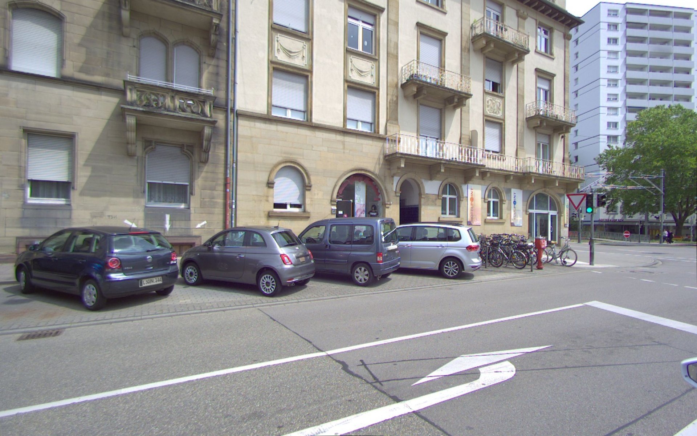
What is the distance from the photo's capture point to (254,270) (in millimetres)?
8299

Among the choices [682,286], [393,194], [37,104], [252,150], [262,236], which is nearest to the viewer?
[262,236]

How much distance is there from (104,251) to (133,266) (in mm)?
548

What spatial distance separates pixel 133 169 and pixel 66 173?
1.84 meters

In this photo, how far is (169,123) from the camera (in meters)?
12.3

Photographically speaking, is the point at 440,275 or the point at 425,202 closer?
the point at 440,275

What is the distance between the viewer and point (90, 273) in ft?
21.7

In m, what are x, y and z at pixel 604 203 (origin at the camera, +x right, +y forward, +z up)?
(48.02, 67.77, 3.09)

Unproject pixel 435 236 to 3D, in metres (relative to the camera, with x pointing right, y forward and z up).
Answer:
(2.65, 11.23, -0.49)

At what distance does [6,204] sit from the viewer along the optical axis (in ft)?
34.0

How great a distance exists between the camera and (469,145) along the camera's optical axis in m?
20.3

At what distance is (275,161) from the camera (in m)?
14.4

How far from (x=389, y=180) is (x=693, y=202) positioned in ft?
260

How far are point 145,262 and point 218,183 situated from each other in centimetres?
671

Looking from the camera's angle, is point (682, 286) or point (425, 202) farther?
point (425, 202)

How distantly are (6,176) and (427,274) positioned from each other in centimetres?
1267

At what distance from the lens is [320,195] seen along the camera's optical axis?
15531 millimetres

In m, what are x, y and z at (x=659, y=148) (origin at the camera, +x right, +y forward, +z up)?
(45.79, 53.10, 10.25)

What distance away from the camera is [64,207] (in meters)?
11.0

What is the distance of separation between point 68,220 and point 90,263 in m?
6.14

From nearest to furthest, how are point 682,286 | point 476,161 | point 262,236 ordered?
point 262,236 < point 682,286 < point 476,161

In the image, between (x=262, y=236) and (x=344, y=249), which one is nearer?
(x=262, y=236)

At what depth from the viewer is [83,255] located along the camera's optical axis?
21.9ft
